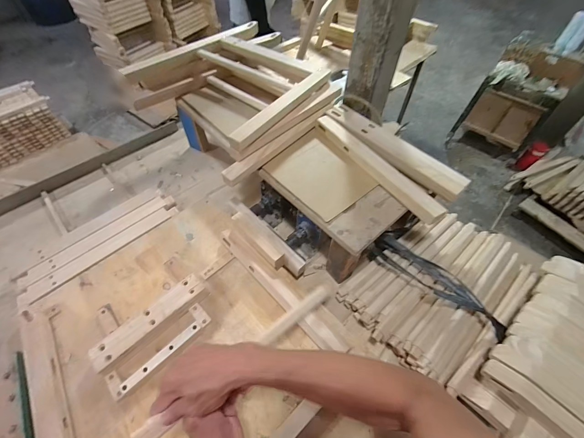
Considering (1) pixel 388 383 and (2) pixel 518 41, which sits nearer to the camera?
(1) pixel 388 383

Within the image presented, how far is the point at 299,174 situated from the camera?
0.722 m

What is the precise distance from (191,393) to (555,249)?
210.4cm

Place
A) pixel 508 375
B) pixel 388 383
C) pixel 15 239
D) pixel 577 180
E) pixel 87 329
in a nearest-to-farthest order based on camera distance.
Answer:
pixel 388 383 → pixel 508 375 → pixel 87 329 → pixel 15 239 → pixel 577 180

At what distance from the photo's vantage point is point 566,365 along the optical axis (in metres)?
0.510

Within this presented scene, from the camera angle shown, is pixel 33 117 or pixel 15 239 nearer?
pixel 15 239

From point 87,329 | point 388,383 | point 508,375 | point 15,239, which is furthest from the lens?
point 15,239

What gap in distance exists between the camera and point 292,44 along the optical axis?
4.750 feet

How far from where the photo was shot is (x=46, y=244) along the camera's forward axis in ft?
2.530

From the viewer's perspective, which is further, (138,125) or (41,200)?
(138,125)

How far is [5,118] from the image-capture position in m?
1.862

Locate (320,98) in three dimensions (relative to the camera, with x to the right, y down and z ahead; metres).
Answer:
(0.084, -0.354, 0.792)

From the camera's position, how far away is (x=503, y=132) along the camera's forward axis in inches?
74.90

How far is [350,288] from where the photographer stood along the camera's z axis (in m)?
0.692

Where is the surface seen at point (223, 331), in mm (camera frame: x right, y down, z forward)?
(-160, 263, 626)

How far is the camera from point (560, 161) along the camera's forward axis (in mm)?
1798

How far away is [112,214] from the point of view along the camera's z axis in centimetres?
82.5

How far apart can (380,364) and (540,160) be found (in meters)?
2.293

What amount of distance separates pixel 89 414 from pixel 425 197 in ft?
2.716

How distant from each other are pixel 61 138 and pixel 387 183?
2529 mm

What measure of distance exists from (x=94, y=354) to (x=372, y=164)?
75.9 centimetres

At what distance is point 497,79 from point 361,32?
63.98 inches

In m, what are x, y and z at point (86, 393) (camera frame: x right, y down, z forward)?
(-0.421, 0.357, 0.550)
